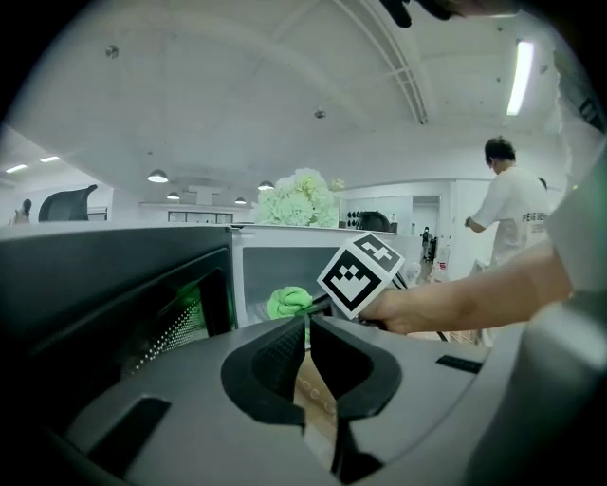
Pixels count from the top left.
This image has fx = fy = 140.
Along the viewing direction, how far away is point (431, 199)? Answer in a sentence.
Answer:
The range from the camera to point (431, 199) is 3190mm.
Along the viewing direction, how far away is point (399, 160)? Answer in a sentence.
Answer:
The range from the camera to point (399, 160) is 2447mm.
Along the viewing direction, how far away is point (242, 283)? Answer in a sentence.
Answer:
The range from the camera to point (242, 283) is 190mm.
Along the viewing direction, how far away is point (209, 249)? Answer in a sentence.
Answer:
The range from the camera to point (209, 249) is 102mm.
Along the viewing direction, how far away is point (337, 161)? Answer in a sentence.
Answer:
The range from the camera to point (337, 161) is 3418mm.
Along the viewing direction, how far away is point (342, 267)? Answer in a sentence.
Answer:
The range from the camera to point (342, 267) is 157mm.
